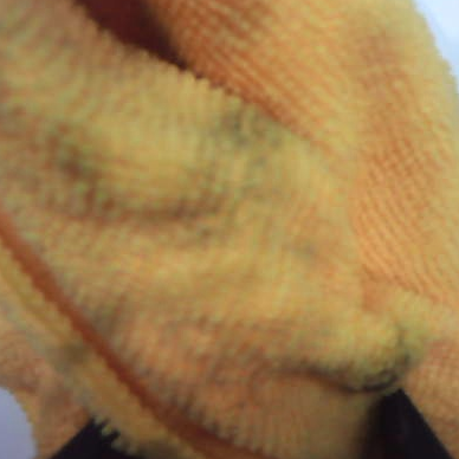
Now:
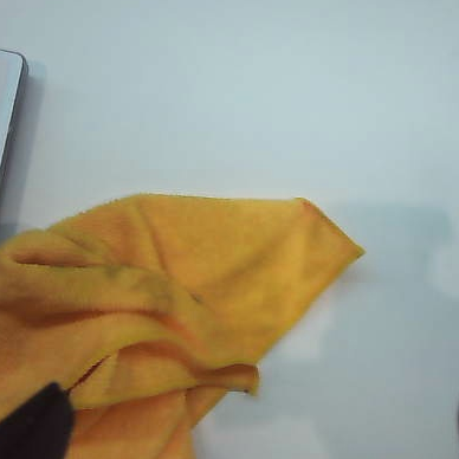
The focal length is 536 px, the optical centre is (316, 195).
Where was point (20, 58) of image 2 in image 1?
out of view
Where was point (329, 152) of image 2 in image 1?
out of view
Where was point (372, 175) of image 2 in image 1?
out of view
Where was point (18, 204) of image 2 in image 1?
out of view
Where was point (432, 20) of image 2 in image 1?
out of view
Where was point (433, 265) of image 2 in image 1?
out of view
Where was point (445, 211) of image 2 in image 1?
out of view
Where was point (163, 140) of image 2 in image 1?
out of view
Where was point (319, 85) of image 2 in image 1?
out of view
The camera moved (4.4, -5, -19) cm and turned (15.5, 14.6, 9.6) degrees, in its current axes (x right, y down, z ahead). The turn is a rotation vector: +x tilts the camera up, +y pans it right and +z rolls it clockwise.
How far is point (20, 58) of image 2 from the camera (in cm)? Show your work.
Same point in image 1: out of view, so can't triangulate
Depth by eye ~ 28.6 cm
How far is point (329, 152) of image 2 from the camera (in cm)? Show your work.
Same point in image 1: out of view, so can't triangulate
Depth by eye ~ 35.1 cm
